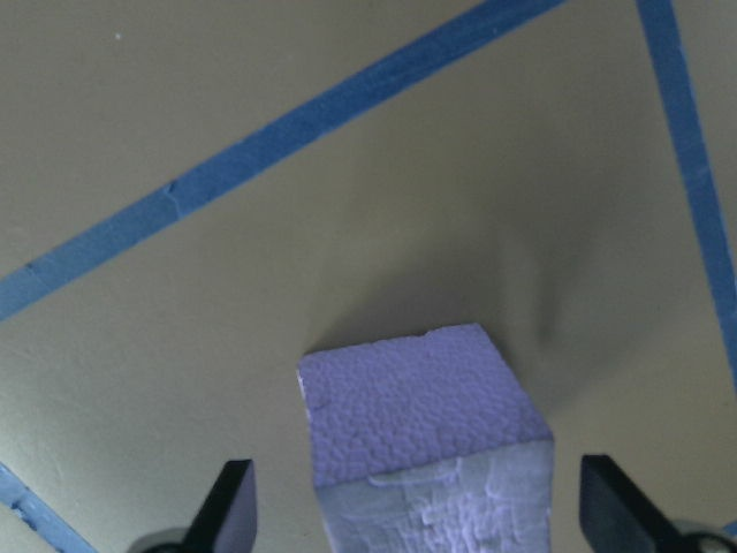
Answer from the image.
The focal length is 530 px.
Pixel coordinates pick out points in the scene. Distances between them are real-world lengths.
Kindly provide the distance between the spot at column 265, row 33 and the spot at column 25, row 80.
Answer:
about 0.059 m
Estimate how far from the lens the spot at column 25, row 80 is.
Answer:
about 0.129 m
Depth of the spot at column 265, row 33 from the viewer?
Answer:
about 0.134 m
Measure how far the spot at column 516, row 249 and the spot at column 370, row 68 are from each other.
Answer:
about 0.070 m
Any idea how far the spot at column 221, row 203 is from the spot at column 533, row 264?
Answer:
about 0.097 m
